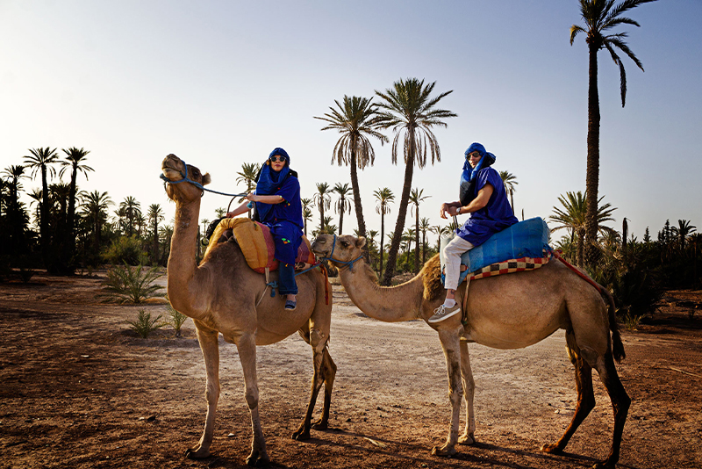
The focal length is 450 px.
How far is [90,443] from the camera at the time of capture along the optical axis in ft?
15.4

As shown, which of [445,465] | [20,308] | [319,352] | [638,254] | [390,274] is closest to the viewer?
[445,465]

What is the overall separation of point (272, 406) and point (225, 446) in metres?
1.75

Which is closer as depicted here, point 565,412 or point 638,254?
point 565,412

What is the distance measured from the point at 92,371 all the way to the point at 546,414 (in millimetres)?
7708

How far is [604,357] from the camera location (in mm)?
4699

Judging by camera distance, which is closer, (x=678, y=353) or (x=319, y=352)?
(x=319, y=352)

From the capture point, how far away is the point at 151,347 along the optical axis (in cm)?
1088

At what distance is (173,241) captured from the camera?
13.7 ft

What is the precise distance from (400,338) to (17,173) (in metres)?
49.0

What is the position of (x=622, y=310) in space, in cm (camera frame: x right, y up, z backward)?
(1095, -306, -1797)

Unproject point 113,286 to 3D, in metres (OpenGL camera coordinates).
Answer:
(-11.04, -2.43, -20.73)

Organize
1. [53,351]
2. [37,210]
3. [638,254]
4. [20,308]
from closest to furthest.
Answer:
[53,351] → [20,308] → [638,254] → [37,210]

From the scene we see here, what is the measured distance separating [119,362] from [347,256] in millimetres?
6486

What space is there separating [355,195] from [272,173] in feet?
88.5

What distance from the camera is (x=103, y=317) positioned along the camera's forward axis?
50.0 feet

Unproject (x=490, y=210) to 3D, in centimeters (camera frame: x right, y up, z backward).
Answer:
(163, 28, -518)

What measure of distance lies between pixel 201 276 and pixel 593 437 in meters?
5.01

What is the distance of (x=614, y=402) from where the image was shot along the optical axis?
4.60 m

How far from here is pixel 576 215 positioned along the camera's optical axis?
26250 millimetres

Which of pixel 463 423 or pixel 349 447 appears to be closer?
pixel 349 447

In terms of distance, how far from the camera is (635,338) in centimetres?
1416

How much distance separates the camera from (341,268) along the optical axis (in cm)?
529
